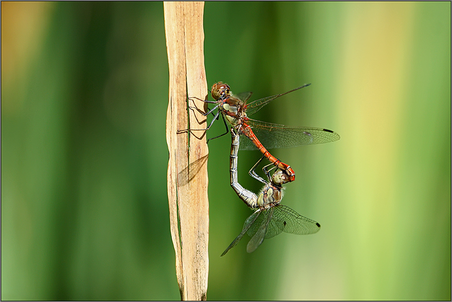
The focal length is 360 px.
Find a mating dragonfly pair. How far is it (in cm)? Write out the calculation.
Pixel: (283, 172)
Opposite edges: (245, 92), (280, 232)
Span in pixels = √((280 - 245)² + (232 - 92)²) = 144 px
Actual span ≈ 4.6 cm
Distance from the camera = focal length × actual span / span in pixels = 360 × 4.6 / 144 = 11.5 cm
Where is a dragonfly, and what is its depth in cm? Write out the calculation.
Pixel: (260, 128)
Opposite edges: (195, 98), (335, 140)
Span in pixels = √((335 - 195)² + (140 - 98)²) = 146 px
Actual span ≈ 4.7 cm
Distance from the camera = focal length × actual span / span in pixels = 360 × 4.7 / 146 = 11.6 cm
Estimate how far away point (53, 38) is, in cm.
9.4
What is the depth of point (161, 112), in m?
0.100
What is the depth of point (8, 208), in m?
0.093
